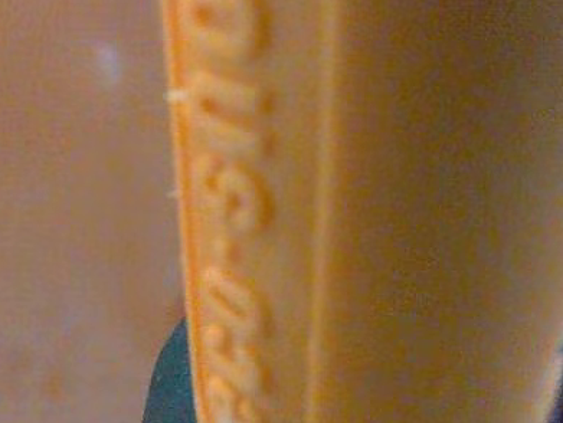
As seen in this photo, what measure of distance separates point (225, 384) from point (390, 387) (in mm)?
19

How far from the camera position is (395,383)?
5.8cm

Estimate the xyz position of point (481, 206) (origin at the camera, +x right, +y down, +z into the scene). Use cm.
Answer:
(1.7, 0.0, 4.9)

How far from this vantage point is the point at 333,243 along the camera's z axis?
5.4 cm

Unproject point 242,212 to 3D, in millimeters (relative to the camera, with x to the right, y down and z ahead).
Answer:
(-4, 0, 57)

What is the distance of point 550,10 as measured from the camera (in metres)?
0.042

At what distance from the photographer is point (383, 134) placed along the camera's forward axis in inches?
1.89

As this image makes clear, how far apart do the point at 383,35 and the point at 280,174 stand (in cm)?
1.6

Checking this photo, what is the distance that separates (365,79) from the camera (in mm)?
46

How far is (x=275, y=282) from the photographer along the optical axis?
5.8cm

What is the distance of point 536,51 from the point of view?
43 millimetres

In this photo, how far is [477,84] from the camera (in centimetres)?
4.5

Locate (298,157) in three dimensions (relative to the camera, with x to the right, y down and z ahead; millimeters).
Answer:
(1, -5, 52)

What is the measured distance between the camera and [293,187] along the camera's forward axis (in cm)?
5.3

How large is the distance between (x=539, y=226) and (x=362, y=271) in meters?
0.016
